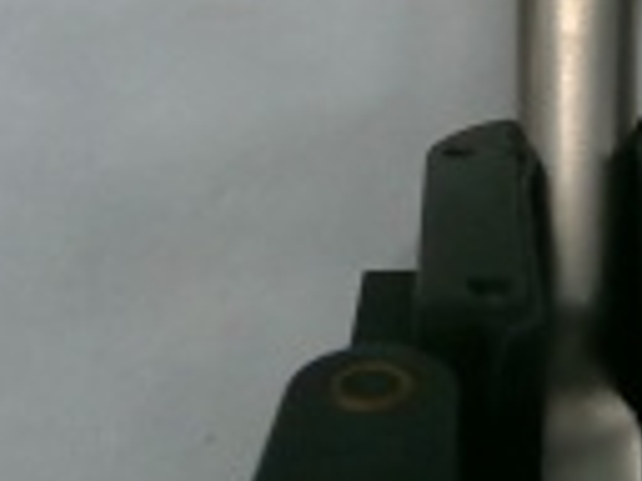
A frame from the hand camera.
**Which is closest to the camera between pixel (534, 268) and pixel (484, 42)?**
Pixel (534, 268) is closer to the camera.

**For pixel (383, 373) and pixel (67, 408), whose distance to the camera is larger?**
Pixel (67, 408) is deeper.

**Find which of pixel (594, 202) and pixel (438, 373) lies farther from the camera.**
Pixel (594, 202) is further.

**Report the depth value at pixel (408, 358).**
Roughly 72 mm.

